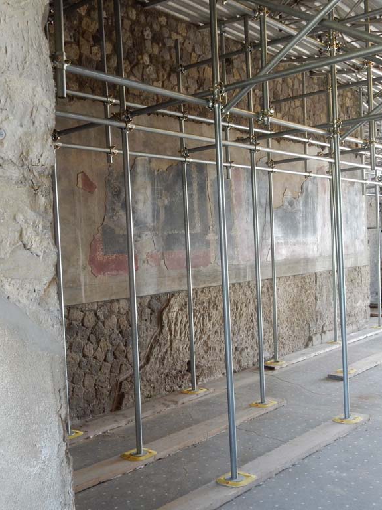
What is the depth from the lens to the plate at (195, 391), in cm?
692.1
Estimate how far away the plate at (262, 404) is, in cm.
592.3
